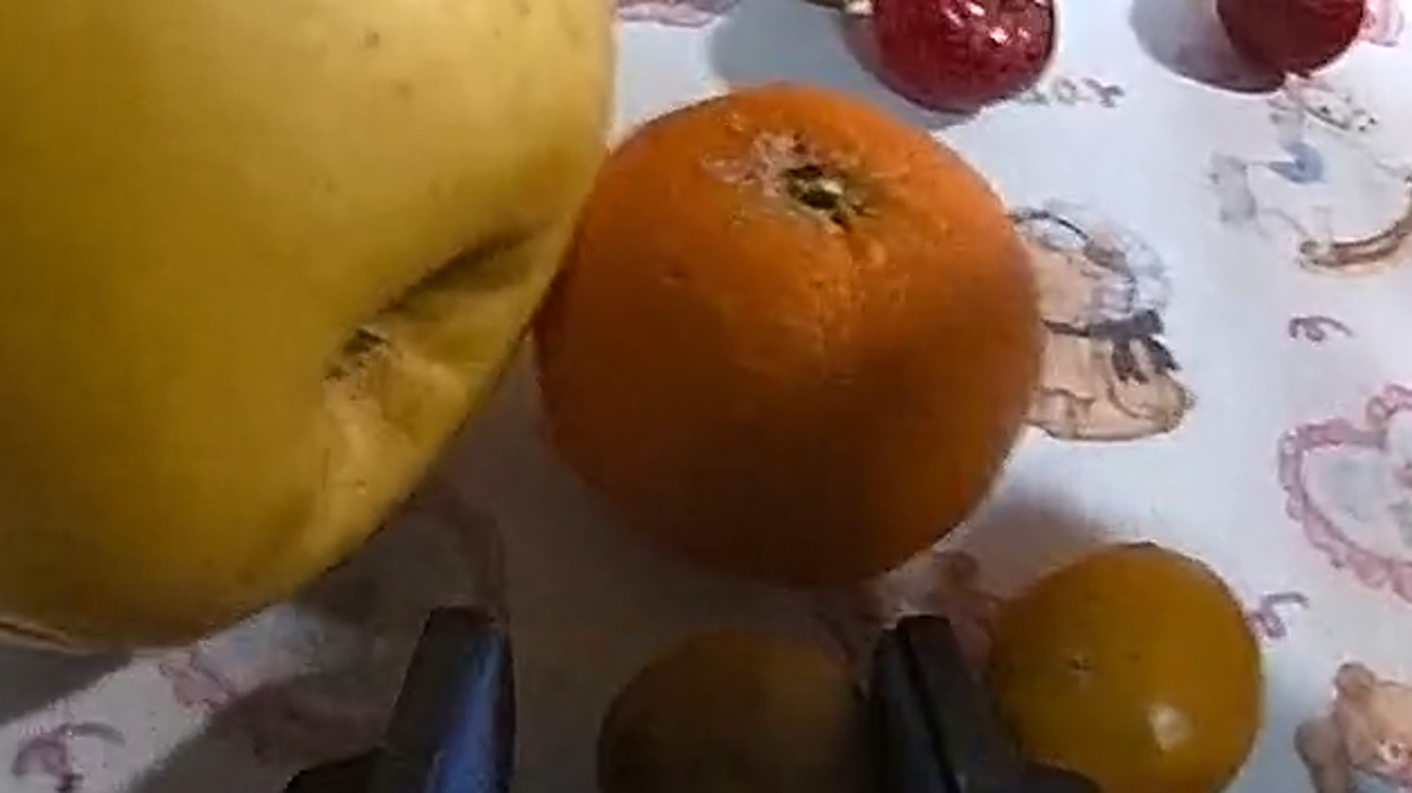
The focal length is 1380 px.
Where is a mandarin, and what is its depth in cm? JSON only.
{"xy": [787, 341], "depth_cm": 11.7}
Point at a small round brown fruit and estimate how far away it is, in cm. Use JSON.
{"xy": [738, 735], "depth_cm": 10.8}
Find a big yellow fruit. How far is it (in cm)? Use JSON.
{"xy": [101, 88], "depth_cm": 7.4}
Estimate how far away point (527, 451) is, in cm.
14.8
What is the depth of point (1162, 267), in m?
0.18
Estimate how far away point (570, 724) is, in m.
0.13
